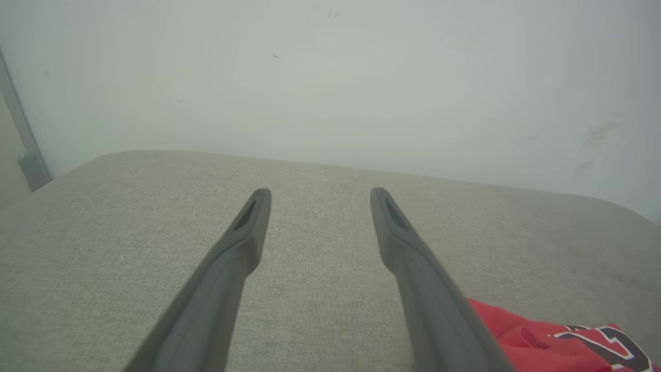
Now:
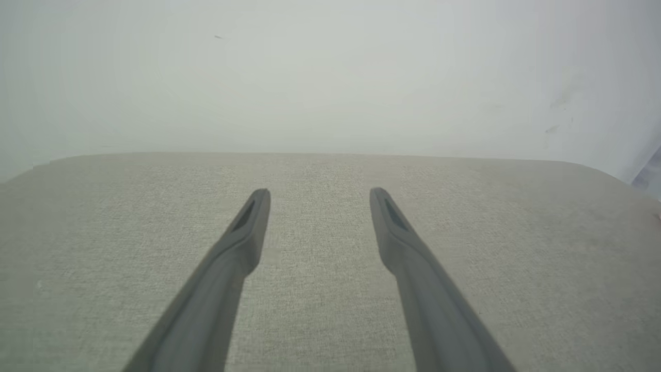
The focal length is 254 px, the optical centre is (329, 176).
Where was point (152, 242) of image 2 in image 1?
[214, 232]
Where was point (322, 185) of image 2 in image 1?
[359, 198]
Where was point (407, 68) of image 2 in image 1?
[443, 96]
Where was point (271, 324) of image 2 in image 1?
[319, 313]
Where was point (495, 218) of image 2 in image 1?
[523, 245]
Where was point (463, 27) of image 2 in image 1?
[502, 60]
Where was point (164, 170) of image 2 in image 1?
[219, 170]
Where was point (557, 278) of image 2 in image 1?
[580, 307]
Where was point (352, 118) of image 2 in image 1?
[387, 137]
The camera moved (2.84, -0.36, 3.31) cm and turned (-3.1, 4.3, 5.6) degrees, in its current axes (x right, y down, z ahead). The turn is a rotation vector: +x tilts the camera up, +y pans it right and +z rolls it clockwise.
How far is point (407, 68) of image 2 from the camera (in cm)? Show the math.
Match in image 1: (443, 96)
Lens distortion: small
Without the rotation = (443, 96) rotated by (3.1, -4.3, -5.6) degrees = (414, 73)
Disparity in x = 414 - 407 = 7 px, too small to triangulate
Estimated depth ~ 54.6 cm
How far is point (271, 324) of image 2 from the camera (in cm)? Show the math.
Match in image 1: (319, 313)
Lens distortion: small
Without the rotation = (319, 313) rotated by (3.1, -4.3, -5.6) degrees = (313, 297)
Disparity in x = 313 - 271 = 42 px
Pixels from centre = 313 - 329 = -16 px
Depth = (focal length * move right - pixels from centre * move ahead) / disparity = (254 * 2.84 - (-16) * 3.31) / 42 = (721.36 - (-52.96)) / 42 = 774.32 / 42 = 18.4 cm
